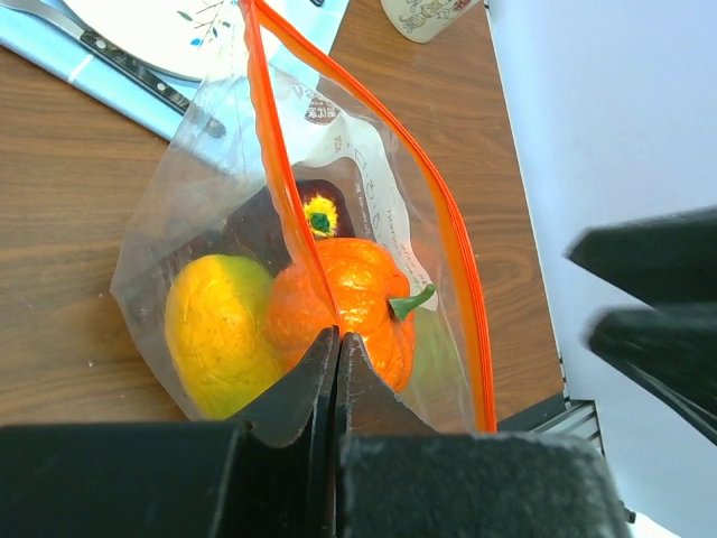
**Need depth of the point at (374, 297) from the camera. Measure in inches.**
7.0 inches

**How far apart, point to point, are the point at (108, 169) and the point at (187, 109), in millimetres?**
77 millimetres

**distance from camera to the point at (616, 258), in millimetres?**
159 millimetres

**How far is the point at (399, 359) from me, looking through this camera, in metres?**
0.185 metres

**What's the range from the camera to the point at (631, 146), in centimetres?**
60.8 centimetres

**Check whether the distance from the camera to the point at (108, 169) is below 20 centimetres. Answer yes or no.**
no

